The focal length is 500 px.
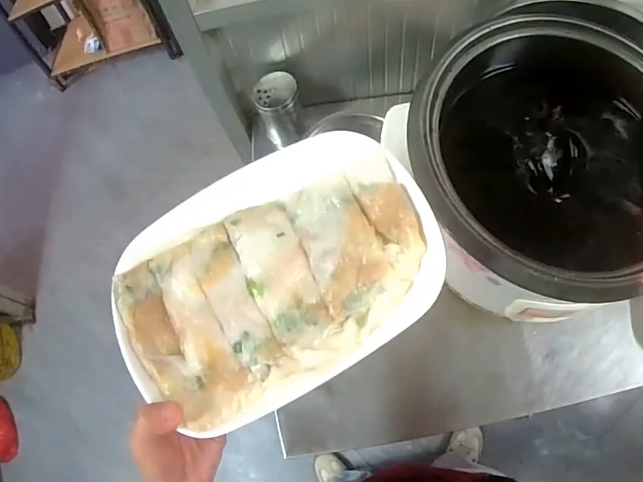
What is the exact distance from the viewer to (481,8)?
595 millimetres

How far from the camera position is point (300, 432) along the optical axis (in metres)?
0.607

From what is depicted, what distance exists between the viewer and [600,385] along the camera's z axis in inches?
22.50

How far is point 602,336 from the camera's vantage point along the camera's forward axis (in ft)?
1.959

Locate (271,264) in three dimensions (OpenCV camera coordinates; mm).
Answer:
(-33, 15, 325)

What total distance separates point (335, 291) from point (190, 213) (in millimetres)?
125

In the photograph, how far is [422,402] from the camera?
60.5 cm

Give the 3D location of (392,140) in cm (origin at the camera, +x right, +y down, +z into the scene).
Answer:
(6.6, -9.7, 47.0)

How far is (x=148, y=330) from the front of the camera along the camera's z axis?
1.060ft

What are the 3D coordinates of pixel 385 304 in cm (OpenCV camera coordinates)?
(4.1, 4.0, 31.3)

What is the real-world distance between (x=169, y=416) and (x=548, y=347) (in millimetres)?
519

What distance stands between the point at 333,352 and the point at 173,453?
0.140m

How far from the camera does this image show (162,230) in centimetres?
35.2

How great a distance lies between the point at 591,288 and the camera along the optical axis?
369 mm

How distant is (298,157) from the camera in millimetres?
357
